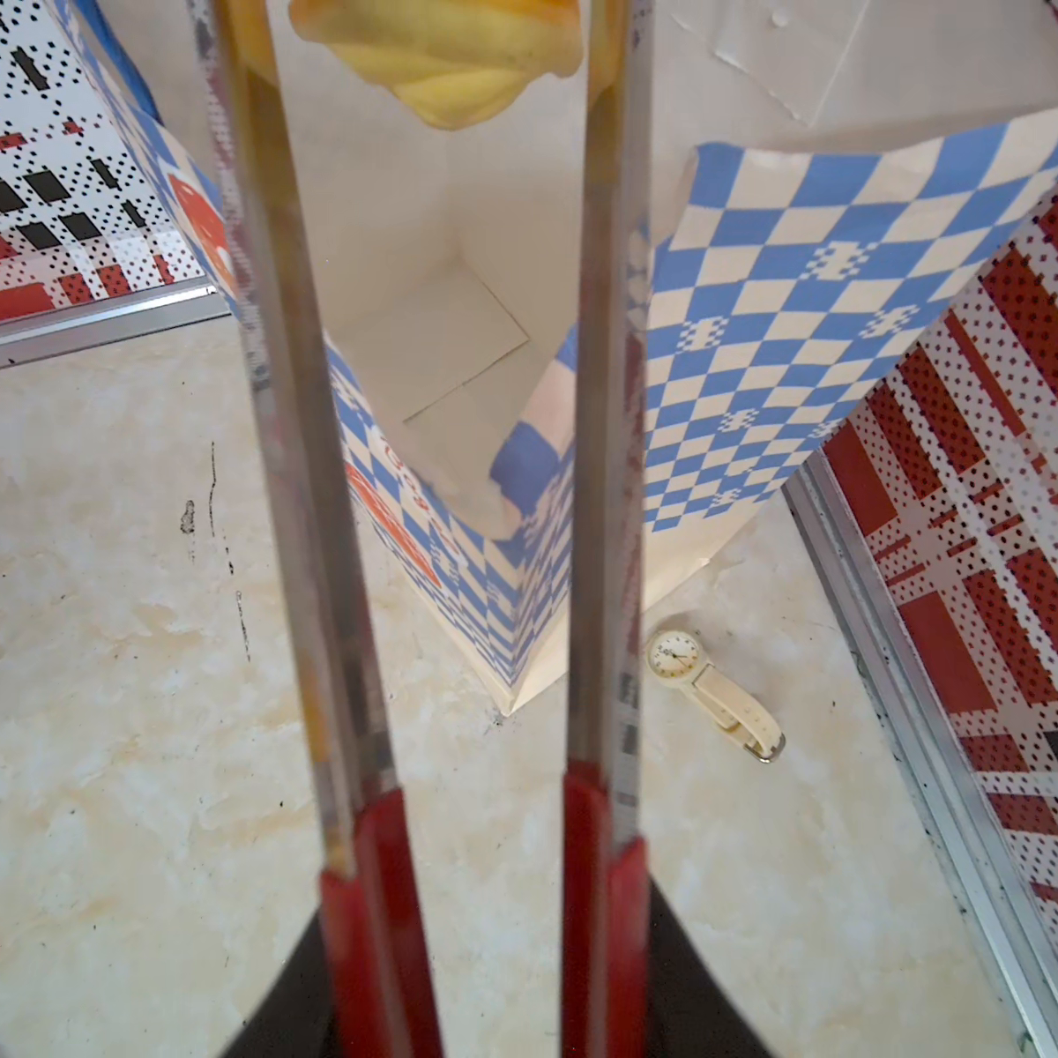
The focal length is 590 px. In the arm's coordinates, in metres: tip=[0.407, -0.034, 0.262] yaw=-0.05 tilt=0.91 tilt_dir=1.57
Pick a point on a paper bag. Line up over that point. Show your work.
Paper bag: pixel (775, 303)
Spot straight below the gripper: (508, 826)
Error right in the picture ≈ 0.065 m
Error up in the picture ≈ 0.101 m
Picture right, in the arm's axes = (cos(yaw), sin(yaw)) = (cos(-0.05), sin(-0.05)) = (0.999, -0.050)
Picture up, in the arm's axes = (-sin(yaw), cos(yaw)) = (0.050, 0.999)
Move = error right × picture right + error up × picture up = 0.065 × (0.999, -0.050) + 0.101 × (0.050, 0.999) = (0.070, 0.098) m
New position = tip + move = (0.407, -0.034) + (0.070, 0.098) = (0.477, 0.064) m
Distance to move = √(0.070² + 0.098²) = 0.120 m
Lined up already (within 0.02 m)? 0.120 ≥ 0.02, so no
